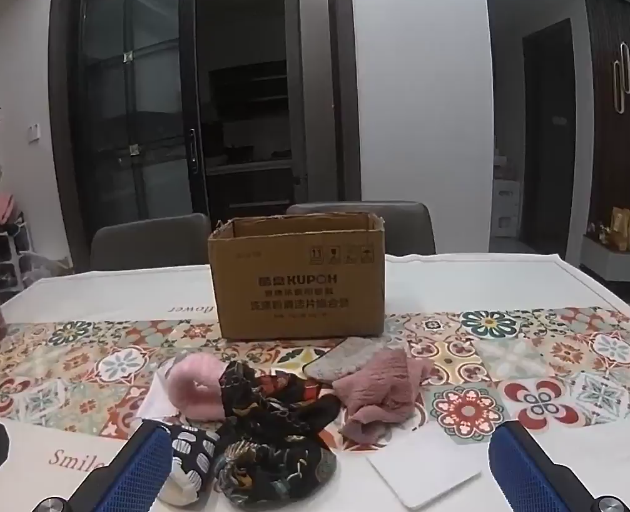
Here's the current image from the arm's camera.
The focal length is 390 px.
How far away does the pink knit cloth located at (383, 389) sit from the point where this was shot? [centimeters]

35cm.

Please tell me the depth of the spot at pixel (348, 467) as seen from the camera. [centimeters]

31cm.

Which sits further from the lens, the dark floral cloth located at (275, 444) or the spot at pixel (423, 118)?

The spot at pixel (423, 118).

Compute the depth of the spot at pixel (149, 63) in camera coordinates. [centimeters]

162cm.

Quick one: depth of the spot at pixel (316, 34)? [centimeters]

164cm.

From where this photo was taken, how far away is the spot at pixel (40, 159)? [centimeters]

168cm.

